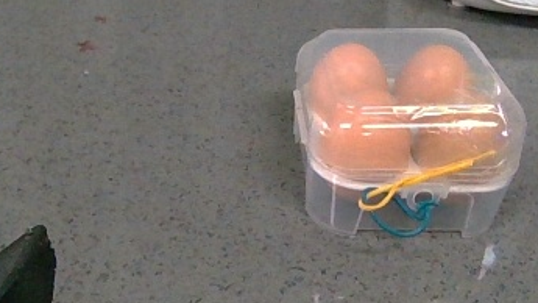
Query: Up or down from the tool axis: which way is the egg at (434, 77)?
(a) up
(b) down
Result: (b) down
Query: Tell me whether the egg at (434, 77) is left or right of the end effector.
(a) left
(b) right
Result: (b) right
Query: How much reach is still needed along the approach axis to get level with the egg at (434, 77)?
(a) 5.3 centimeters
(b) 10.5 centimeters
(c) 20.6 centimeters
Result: (c) 20.6 centimeters
